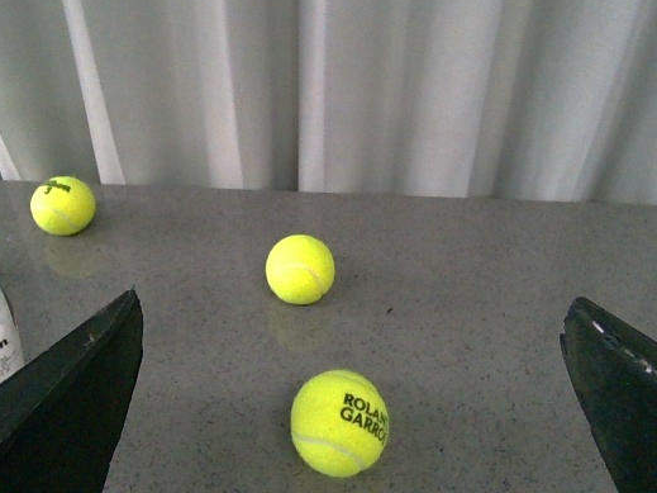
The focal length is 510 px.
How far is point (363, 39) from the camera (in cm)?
60.0
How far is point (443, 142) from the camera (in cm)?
65.7
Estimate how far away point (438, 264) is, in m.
0.56
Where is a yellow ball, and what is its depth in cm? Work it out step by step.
Position in the image: (341, 422)
Edge pixels: (291, 423), (389, 423)
Span in the image = 389 - 291 = 98 px
Actual span ≈ 6.4 cm
Distance from the camera = focal length × actual span / span in the image = 510 × 6.4 / 98 = 33.3 cm
